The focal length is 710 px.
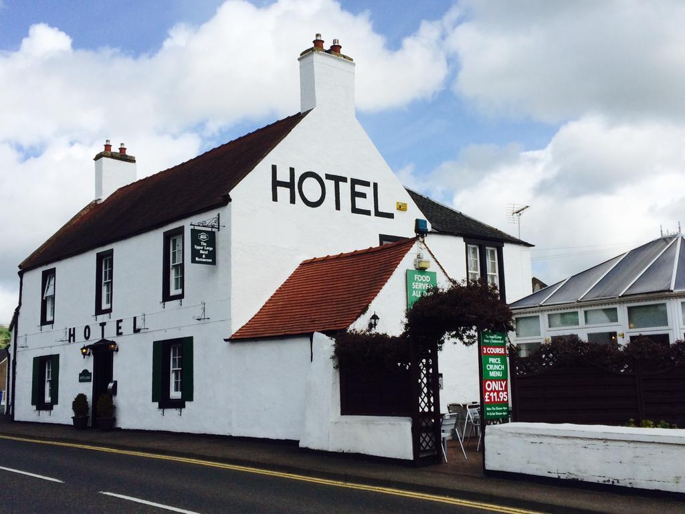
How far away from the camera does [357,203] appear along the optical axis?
69.4 feet

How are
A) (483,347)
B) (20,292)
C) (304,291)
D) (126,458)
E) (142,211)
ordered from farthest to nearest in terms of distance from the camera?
(20,292), (142,211), (304,291), (126,458), (483,347)

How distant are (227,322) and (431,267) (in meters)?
5.30

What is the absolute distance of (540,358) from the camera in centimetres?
1251

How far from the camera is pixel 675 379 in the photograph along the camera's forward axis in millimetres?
11320

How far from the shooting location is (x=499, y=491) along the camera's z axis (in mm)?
9609

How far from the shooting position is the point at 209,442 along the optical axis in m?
16.7

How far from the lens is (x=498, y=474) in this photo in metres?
10.8

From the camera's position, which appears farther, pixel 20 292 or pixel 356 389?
pixel 20 292

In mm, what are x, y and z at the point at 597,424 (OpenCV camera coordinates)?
(4172, 2746, 11625)

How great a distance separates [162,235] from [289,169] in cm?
420

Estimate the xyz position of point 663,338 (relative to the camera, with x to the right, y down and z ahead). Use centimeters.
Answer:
(676, 172, 1491)

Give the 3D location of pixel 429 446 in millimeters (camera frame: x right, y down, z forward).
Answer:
(1518, 3323, 12430)

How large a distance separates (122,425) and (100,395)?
1.81 m

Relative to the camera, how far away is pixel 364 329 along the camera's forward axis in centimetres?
1475

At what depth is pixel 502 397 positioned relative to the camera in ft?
38.8

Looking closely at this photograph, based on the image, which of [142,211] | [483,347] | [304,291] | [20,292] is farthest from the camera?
[20,292]

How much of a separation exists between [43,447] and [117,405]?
4.49m

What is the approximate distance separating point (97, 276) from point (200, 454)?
35.1 ft

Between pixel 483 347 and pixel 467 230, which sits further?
pixel 467 230

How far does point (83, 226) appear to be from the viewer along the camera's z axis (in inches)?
1071

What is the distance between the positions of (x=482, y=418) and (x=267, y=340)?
6509 mm

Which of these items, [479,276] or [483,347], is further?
[479,276]
